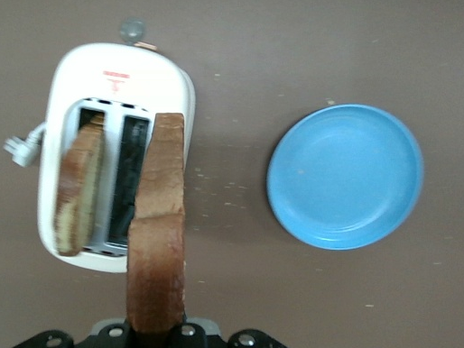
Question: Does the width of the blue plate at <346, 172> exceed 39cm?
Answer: No

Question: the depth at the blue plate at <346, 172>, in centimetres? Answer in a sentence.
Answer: The camera depth at the blue plate at <346, 172> is 47.5cm.

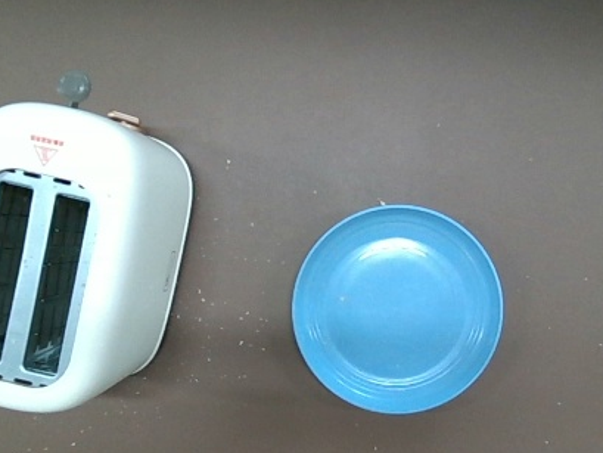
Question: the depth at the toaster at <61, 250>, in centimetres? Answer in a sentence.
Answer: The camera depth at the toaster at <61, 250> is 42.9cm.

